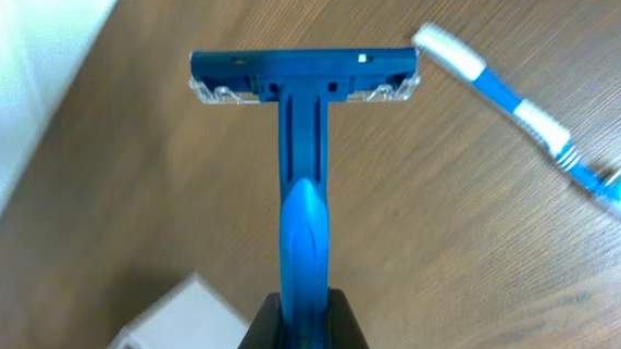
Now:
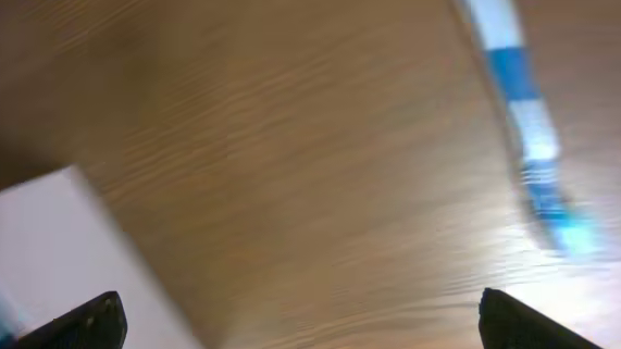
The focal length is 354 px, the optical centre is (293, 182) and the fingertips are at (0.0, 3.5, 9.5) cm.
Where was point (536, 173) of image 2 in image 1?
[568, 159]
